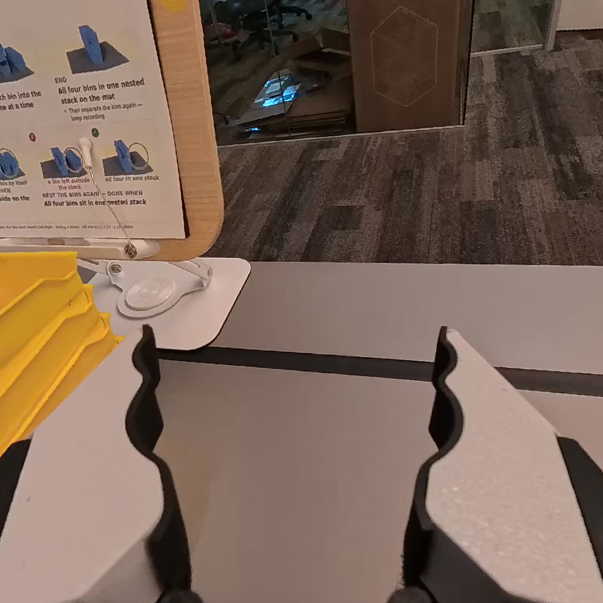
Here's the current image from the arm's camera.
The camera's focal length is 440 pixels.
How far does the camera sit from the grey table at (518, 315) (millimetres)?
444
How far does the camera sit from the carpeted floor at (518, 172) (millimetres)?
2111
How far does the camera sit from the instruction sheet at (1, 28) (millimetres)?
368
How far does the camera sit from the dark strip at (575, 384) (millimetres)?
371
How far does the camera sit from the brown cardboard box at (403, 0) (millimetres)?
2309
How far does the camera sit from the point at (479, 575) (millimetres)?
59
